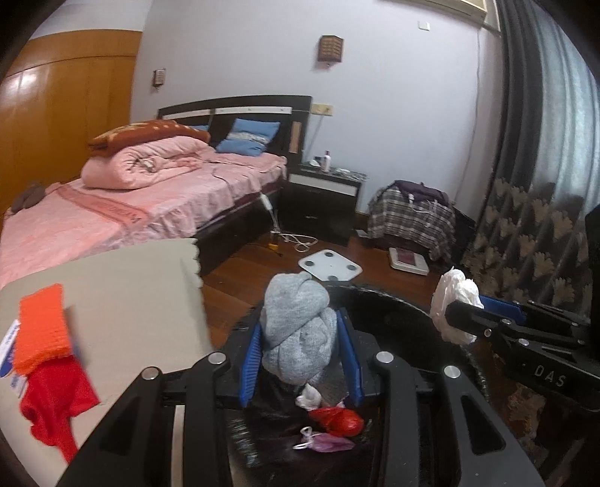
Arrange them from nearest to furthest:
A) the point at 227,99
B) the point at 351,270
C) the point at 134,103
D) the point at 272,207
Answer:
the point at 351,270 < the point at 272,207 < the point at 227,99 < the point at 134,103

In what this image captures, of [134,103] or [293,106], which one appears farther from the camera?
[134,103]

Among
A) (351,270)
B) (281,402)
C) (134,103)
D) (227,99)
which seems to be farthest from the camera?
(134,103)

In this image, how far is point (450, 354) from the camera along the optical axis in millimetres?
261

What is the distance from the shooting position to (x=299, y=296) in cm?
9.6

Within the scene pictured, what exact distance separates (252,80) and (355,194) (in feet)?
4.540

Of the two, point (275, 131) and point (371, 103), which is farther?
point (275, 131)

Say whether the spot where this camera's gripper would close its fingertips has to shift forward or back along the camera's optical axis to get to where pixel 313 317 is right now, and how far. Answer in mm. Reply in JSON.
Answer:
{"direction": "back", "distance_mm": 30}

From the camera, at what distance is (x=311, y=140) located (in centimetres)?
164.0

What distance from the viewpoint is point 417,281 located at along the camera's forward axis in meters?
1.285

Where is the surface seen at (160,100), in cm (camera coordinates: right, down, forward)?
(-167.3, -186.0, 191.0)

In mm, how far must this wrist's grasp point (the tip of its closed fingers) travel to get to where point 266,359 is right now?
40

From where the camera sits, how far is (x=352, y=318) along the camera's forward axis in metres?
0.352

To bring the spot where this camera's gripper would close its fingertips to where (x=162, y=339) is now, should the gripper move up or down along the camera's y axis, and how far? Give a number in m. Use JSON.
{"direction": "down", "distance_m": 0.072}

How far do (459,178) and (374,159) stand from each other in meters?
0.686

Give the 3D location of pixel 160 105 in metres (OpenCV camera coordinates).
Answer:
(-1.673, -1.801, 1.941)

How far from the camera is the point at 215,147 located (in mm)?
1850

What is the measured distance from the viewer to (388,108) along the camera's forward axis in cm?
133.5

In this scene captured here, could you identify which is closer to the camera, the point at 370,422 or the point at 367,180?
the point at 370,422

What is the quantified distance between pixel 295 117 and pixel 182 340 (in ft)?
5.775

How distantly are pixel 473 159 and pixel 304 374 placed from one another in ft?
6.122

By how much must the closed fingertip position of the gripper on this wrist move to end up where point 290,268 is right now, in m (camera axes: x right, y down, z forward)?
(-0.054, 0.035, 1.145)

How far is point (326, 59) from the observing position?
1260 millimetres

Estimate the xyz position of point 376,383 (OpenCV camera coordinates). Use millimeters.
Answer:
(26, 43, 66)

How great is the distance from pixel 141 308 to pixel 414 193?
1.511 meters

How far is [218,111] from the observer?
172.7 centimetres

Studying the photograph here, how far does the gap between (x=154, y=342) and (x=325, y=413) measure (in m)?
0.272
